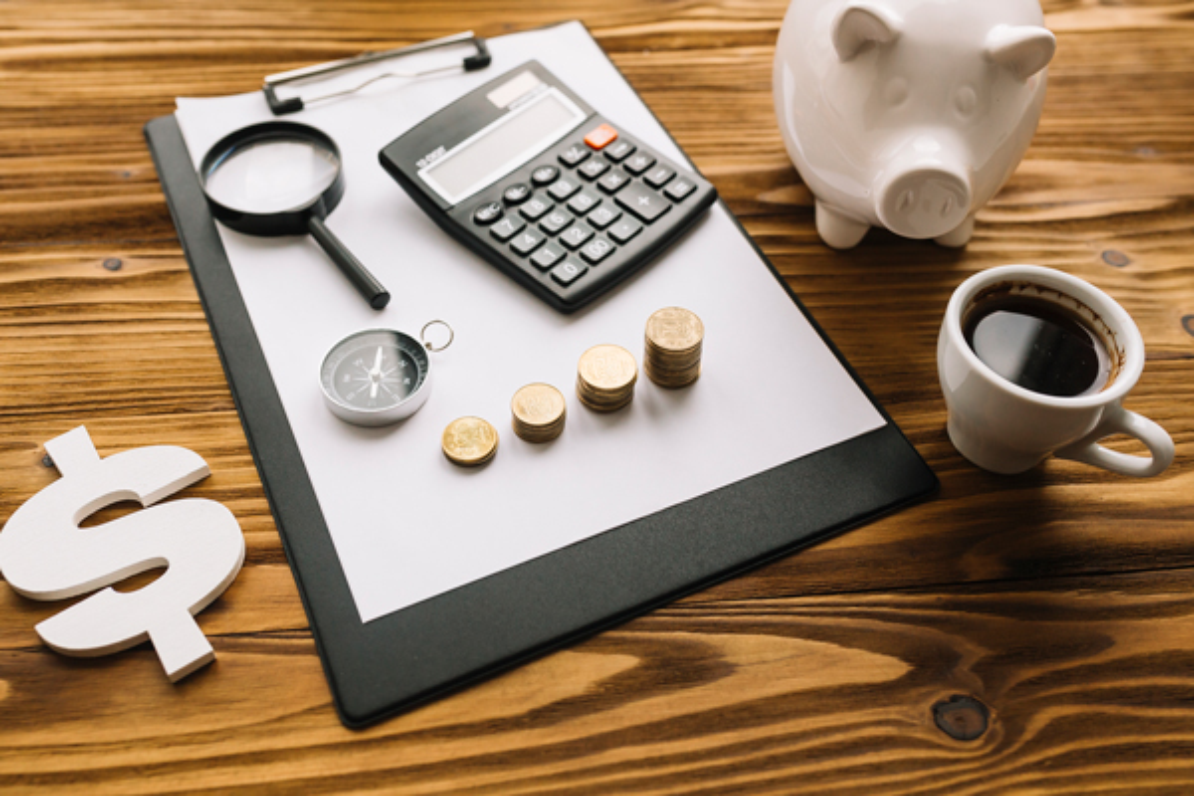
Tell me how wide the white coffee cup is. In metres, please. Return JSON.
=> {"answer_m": 0.078}
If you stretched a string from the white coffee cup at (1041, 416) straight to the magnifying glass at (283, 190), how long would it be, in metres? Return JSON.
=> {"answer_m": 0.339}
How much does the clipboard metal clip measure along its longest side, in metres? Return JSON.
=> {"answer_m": 0.115}
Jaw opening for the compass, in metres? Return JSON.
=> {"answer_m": 0.039}
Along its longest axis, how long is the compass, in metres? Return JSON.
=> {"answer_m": 0.056}
